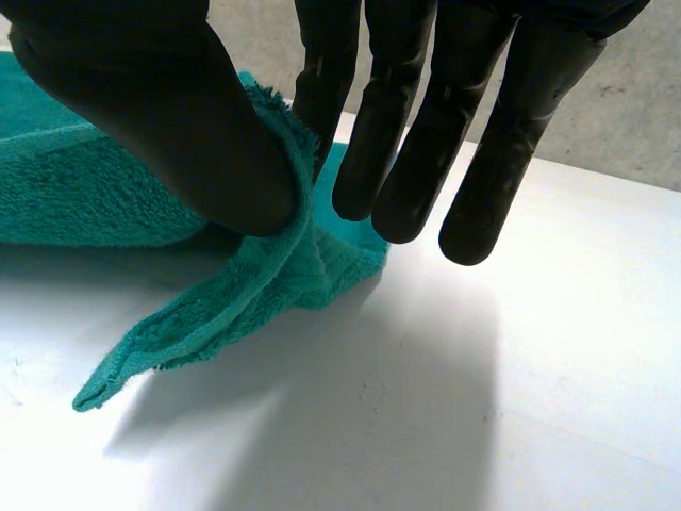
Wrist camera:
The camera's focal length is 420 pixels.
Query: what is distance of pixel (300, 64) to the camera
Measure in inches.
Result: Approx. 26.8 inches
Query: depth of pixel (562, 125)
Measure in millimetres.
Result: Approx. 591 millimetres
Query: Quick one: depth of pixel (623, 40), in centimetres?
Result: Approx. 52.9 centimetres
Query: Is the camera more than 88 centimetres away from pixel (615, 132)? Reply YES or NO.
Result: NO
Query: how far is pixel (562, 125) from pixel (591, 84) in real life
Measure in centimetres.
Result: Approx. 5.9 centimetres
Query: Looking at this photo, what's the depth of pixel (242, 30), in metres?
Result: Approx. 0.688 metres
